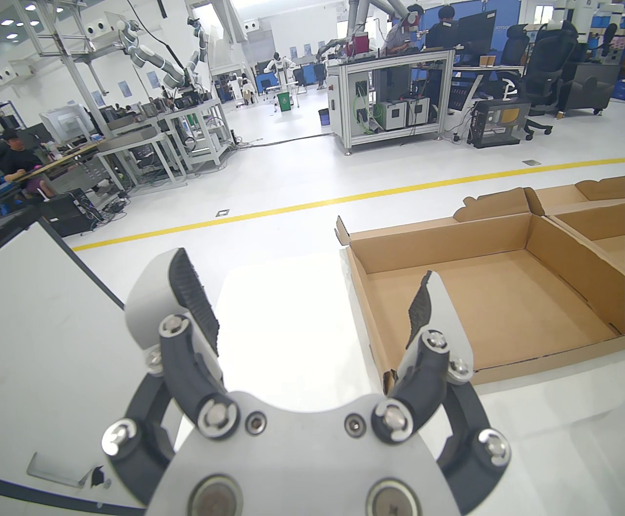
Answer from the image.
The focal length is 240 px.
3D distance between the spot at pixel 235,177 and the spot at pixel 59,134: 2.28 meters.
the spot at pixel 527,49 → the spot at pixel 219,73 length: 6.13 meters.
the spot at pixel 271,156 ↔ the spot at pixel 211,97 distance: 1.56 meters.
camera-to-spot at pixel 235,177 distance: 2.97 meters.
